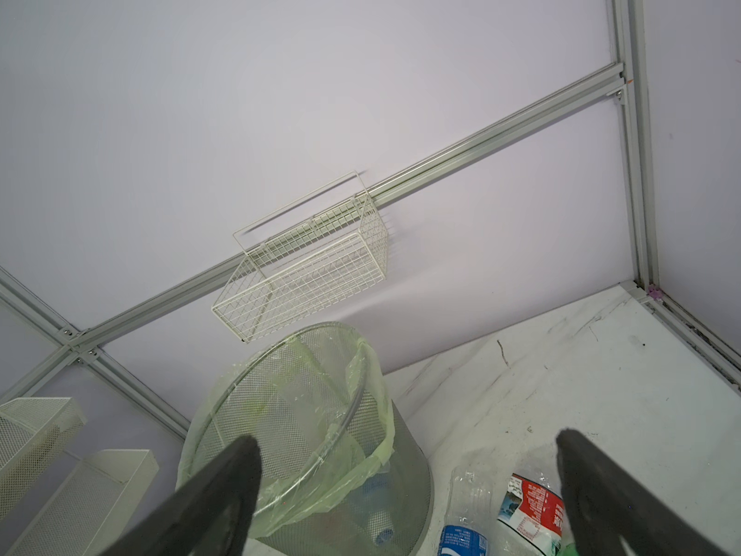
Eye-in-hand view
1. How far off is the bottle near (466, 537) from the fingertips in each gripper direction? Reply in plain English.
To land the fingertips on the bottle near (466, 537), translate the gripper 7.8 cm to the right, 37.4 cm down and 15.3 cm forward.
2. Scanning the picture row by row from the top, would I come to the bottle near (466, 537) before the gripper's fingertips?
No.
